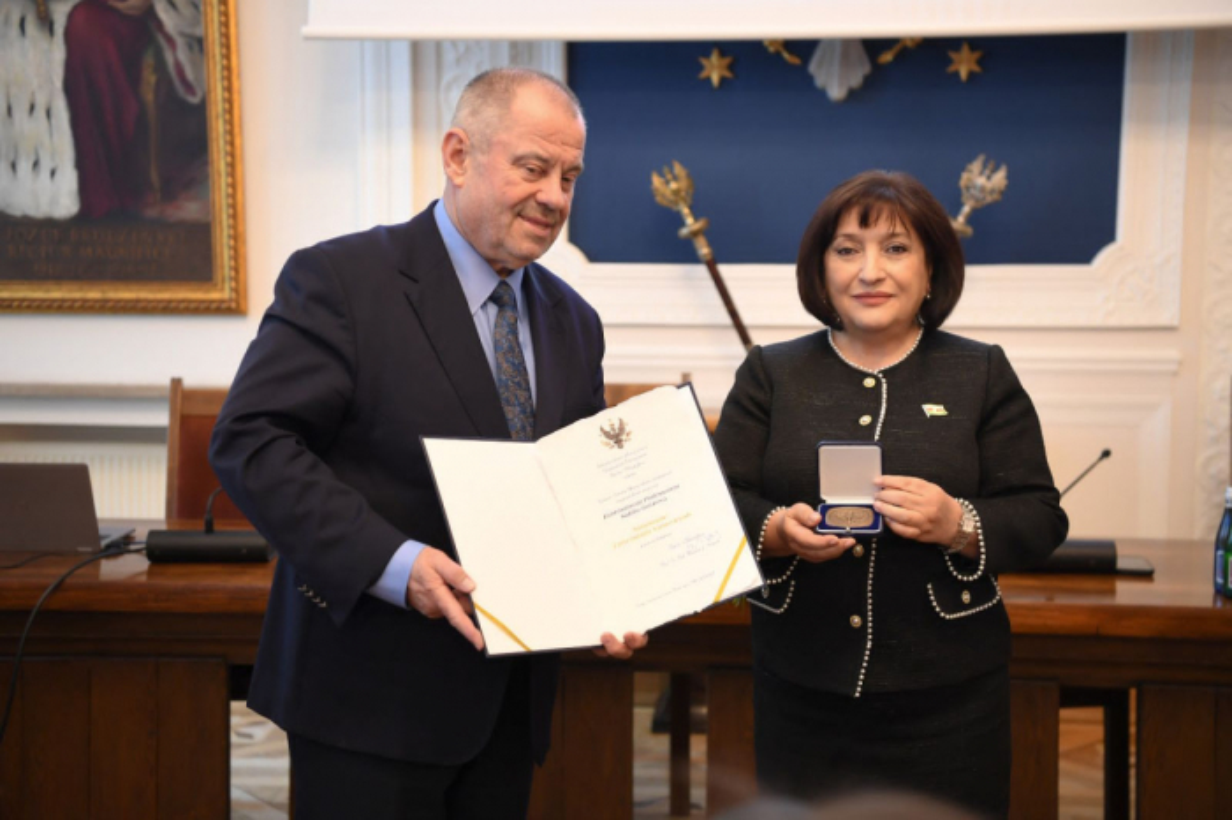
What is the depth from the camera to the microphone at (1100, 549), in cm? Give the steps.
Edge pixels: (1104, 448), (1103, 575)
True size across the view ≈ 26.9 cm
Size in the image = √((1104 - 1103)² + (575 - 448)²) = 127 px
Focal length ≈ 1140 px
Distance from the camera = focal length × true size / size in the image = 1140 × 26.9 / 127 = 241.5 cm
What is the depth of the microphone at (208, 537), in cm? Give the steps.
Edge pixels: (145, 545), (270, 546)
True size across the view ≈ 27.2 cm
Size in the image = √((270 - 145)² + (546 - 545)²) = 125 px
Distance from the camera = focal length × true size / size in the image = 1140 × 27.2 / 125 = 248.1 cm
